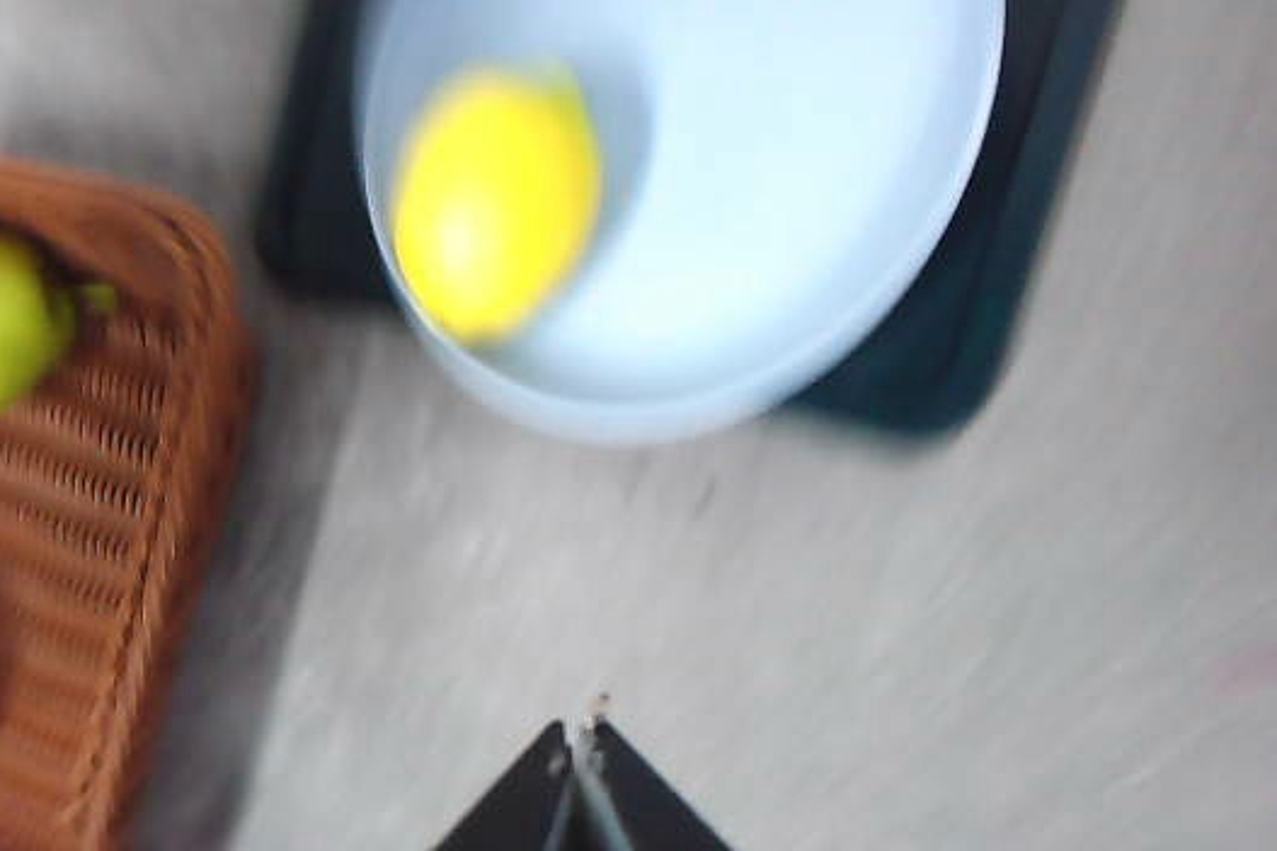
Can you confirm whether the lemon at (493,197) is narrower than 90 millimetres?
Yes
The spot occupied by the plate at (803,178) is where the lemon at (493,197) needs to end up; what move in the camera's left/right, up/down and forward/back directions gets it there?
Right: 91 millimetres, up: 9 millimetres, forward: 12 millimetres
